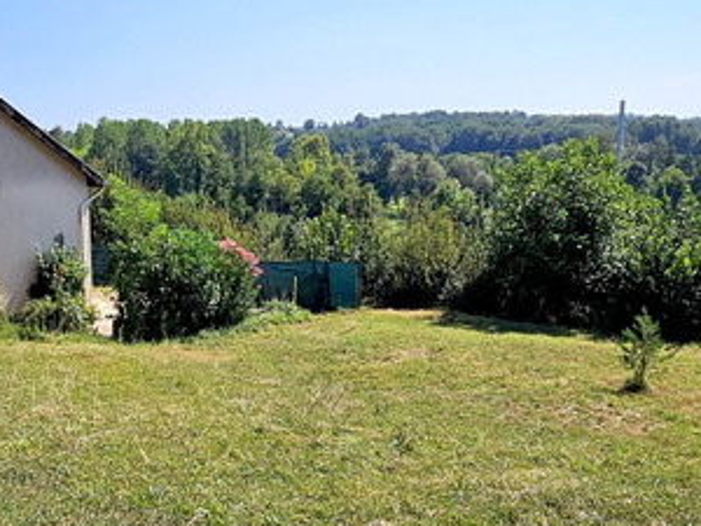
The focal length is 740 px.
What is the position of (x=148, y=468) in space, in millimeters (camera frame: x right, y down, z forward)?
(-1760, 1779, 6074)

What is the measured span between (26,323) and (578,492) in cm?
1005

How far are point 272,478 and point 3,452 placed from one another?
2.46 metres

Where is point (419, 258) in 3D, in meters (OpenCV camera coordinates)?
(1.47, -0.06, 17.90)

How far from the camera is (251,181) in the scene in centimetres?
5882

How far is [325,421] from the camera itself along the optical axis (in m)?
7.85

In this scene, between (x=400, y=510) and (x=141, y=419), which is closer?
(x=400, y=510)

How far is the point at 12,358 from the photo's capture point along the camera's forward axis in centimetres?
1010

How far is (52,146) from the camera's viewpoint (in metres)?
13.6

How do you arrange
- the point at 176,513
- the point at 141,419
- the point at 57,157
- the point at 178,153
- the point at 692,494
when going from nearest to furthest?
the point at 176,513 < the point at 692,494 < the point at 141,419 < the point at 57,157 < the point at 178,153

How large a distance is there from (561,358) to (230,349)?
16.8 feet

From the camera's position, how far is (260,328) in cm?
1397

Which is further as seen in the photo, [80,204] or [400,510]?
[80,204]

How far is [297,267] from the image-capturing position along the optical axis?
17.0m

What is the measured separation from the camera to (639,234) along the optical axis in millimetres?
15253

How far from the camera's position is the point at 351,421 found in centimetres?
790

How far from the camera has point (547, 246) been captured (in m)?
16.0

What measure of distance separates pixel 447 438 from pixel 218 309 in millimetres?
7198

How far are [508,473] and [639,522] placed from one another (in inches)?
45.5

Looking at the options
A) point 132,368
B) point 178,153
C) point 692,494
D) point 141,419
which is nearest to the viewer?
point 692,494

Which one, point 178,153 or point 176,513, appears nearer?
point 176,513

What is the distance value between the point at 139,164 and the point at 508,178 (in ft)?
173

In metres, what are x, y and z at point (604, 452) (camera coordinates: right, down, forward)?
(2.28, 1.78, 7.21)
